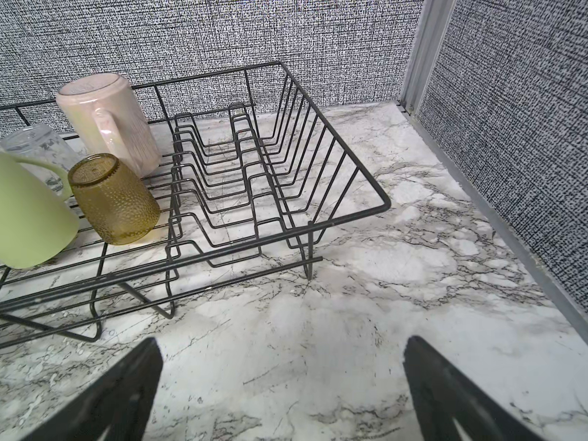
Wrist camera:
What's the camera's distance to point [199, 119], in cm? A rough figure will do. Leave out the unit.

54

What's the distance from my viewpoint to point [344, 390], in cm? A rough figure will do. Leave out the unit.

22

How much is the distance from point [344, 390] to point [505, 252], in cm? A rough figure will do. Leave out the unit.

24

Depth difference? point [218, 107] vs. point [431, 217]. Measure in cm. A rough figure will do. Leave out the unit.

21

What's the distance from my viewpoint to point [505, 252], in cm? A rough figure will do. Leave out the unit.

30

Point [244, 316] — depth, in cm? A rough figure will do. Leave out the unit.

26

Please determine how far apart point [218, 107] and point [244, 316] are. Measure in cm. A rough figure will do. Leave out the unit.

46

